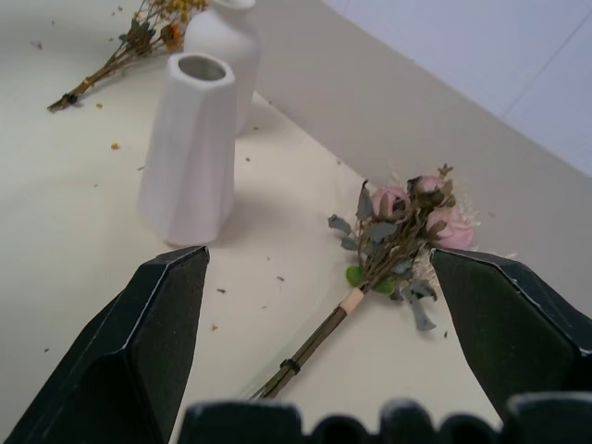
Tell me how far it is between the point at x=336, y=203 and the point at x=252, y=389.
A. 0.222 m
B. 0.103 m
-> A
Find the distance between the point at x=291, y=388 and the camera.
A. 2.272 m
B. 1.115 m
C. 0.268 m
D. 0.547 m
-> C
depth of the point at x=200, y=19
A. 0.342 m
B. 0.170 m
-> A
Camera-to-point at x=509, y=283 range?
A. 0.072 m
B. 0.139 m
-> A
